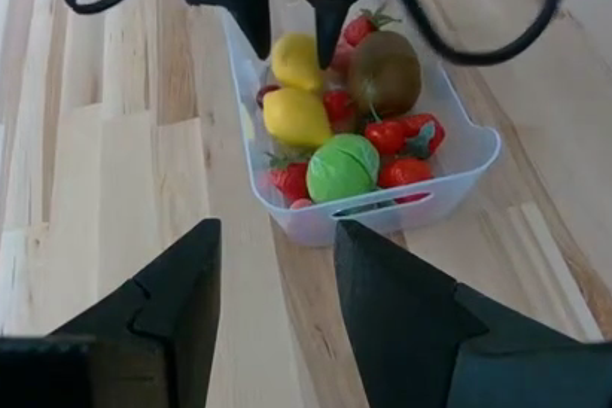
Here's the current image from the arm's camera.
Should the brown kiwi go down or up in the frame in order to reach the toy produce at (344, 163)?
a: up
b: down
b
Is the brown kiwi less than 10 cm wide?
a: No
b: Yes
b
